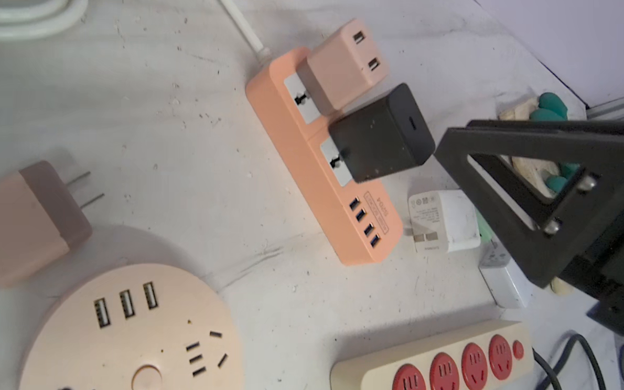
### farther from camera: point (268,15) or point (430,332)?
Point (430,332)

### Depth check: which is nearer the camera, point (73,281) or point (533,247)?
Point (73,281)

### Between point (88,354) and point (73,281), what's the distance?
0.043 meters

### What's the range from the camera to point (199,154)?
0.227 meters

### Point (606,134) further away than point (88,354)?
Yes

